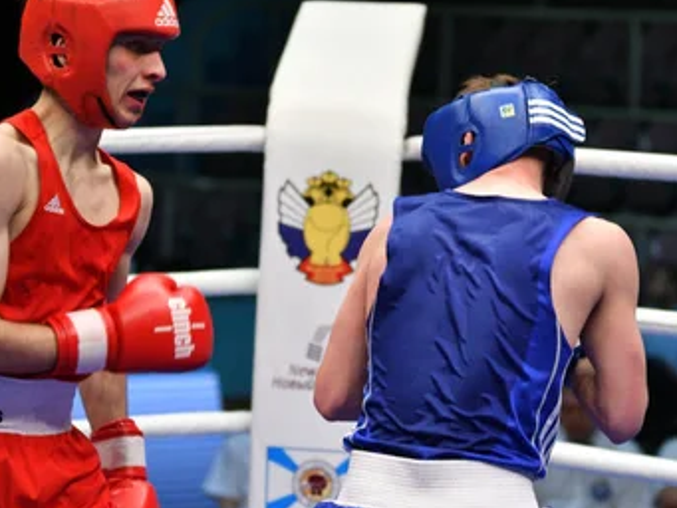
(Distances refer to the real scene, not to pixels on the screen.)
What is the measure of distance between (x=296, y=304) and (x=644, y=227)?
289 inches

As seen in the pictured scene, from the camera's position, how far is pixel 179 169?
51.3 ft

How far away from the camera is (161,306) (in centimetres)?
483

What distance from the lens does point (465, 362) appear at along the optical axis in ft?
13.7

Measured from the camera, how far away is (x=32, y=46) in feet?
15.9

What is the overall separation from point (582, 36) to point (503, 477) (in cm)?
1034

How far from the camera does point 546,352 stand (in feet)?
13.8

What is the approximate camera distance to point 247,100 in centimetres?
1554

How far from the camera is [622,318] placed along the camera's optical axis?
4.28m

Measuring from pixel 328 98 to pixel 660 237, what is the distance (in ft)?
23.3

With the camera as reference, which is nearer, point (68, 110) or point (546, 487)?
point (68, 110)

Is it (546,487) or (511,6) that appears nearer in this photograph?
(546,487)

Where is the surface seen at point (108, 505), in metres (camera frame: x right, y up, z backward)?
(-0.34, -0.38, -4.89)

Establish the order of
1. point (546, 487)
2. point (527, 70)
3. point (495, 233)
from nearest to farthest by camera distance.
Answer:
point (495, 233), point (546, 487), point (527, 70)

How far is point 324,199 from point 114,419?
88cm

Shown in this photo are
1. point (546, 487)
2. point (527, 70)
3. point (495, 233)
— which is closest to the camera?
point (495, 233)

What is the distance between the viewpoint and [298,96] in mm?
5907

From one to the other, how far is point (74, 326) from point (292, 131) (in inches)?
50.0

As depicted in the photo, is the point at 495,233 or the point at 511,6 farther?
the point at 511,6

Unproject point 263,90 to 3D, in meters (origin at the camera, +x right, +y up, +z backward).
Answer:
(-0.36, 0.79, -15.72)

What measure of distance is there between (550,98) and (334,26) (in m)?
1.63

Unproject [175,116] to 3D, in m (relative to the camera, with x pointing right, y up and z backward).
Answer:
(-0.80, 0.68, -16.08)

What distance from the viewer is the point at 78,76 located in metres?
4.77
